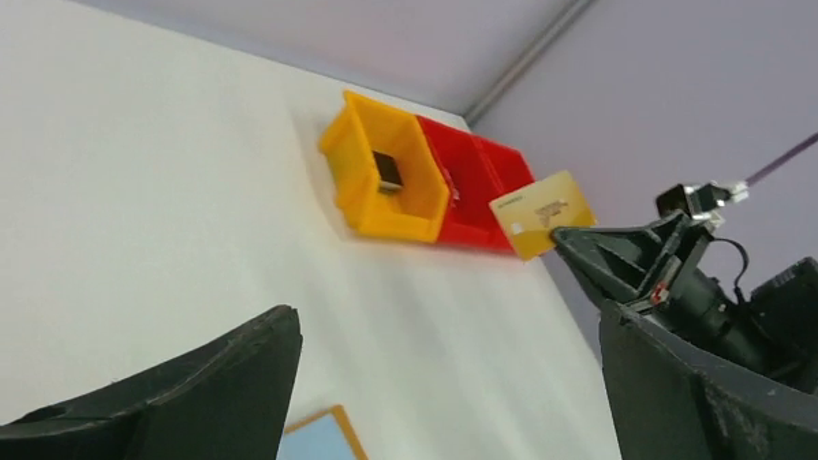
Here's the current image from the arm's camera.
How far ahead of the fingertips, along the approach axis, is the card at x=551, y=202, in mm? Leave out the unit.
227
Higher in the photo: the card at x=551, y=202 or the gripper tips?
The card at x=551, y=202
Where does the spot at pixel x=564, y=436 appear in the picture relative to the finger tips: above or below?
Below
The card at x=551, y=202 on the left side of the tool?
No
